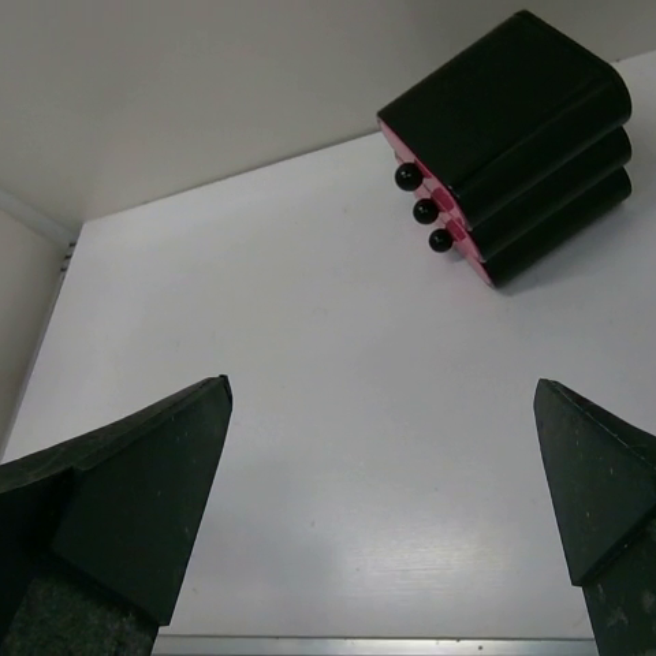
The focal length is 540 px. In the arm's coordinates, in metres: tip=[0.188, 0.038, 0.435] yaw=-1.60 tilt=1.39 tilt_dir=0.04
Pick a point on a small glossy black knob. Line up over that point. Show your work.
Small glossy black knob: pixel (407, 176)
Going straight down, the gripper lands at: (564, 553)
Error right in the image ≈ -0.090 m
Error up in the image ≈ 0.350 m
Image right, in the arm's axes = (cos(yaw), sin(yaw)) = (cos(-1.60), sin(-1.60)) = (-0.029, -1.000)
Image up, in the arm's axes = (-sin(yaw), cos(yaw)) = (1.000, -0.029)
Move = error right × image right + error up × image up = -0.090 × (-0.029, -1.000) + 0.350 × (1.000, -0.029) = (0.353, 0.080) m
Goal = tip + move = (0.188, 0.038) + (0.353, 0.080) = (0.541, 0.118) m
Distance to move = √(0.353² + 0.080²) = 0.362 m
Already lined up (within 0.02 m)? 0.362 ≥ 0.02, so no
